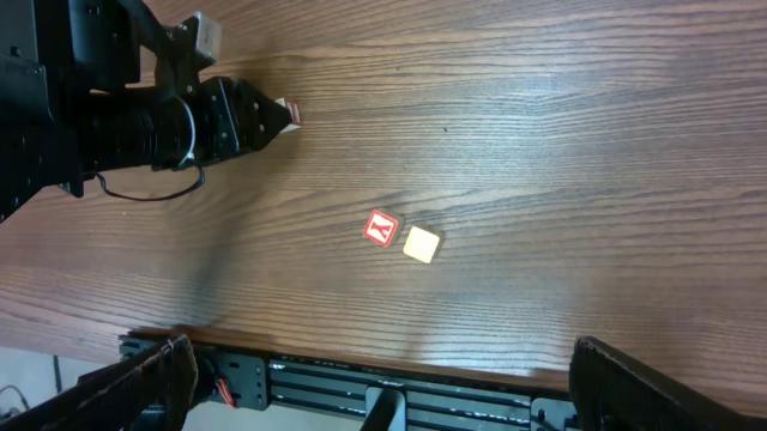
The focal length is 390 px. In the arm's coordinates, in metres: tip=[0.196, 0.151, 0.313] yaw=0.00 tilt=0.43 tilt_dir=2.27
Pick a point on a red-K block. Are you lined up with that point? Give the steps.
Red-K block: pixel (381, 226)
Spot straight below the gripper: (469, 217)
Offset right in the image ~ -0.087 m
Offset up in the image ~ -0.010 m
Image right, in the arm's axes = (cos(yaw), sin(yaw)) = (cos(0.00), sin(0.00)) = (1.000, 0.000)
Image up, in the arm's axes = (-sin(yaw), cos(yaw)) = (0.000, 1.000)
Move = offset right * image right + offset up * image up = -0.087 * (1.000, 0.000) + (-0.010) * (0.000, 1.000) = (-0.087, -0.010) m
New position = tip + move = (0.196, 0.151) + (-0.087, -0.010) = (0.109, 0.141) m
Length of the move = sqrt((-0.087)**2 + (-0.010)**2) = 0.088 m
Lined up (within 0.02 m)? 0.088 >= 0.02, so no
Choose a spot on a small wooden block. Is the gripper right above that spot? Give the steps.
Small wooden block: pixel (422, 244)
Spot straight below the gripper: (469, 217)
Offset right in the image ~ -0.044 m
Offset up in the image ~ -0.026 m
Image right, in the arm's axes = (cos(yaw), sin(yaw)) = (cos(0.00), sin(0.00)) = (1.000, 0.000)
Image up, in the arm's axes = (-sin(yaw), cos(yaw)) = (0.000, 1.000)
Move = offset right * image right + offset up * image up = -0.044 * (1.000, 0.000) + (-0.026) * (0.000, 1.000) = (-0.044, -0.026) m
New position = tip + move = (0.196, 0.151) + (-0.044, -0.026) = (0.152, 0.125) m
Length of the move = sqrt((-0.044)**2 + (-0.026)**2) = 0.051 m
Lined up (within 0.02 m)? 0.051 >= 0.02, so no
